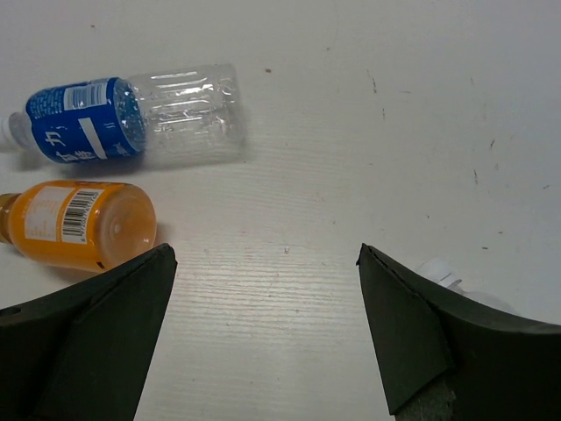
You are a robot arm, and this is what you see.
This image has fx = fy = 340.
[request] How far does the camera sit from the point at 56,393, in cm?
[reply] 7.3 centimeters.
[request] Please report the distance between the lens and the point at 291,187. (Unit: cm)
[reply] 30.4 centimeters.
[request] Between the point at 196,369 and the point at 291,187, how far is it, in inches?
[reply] 6.4 inches.
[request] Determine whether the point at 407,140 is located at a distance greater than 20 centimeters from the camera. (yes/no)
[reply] Yes.
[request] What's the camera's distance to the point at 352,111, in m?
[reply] 0.339 meters.
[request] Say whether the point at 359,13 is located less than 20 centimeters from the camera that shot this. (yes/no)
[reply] No.
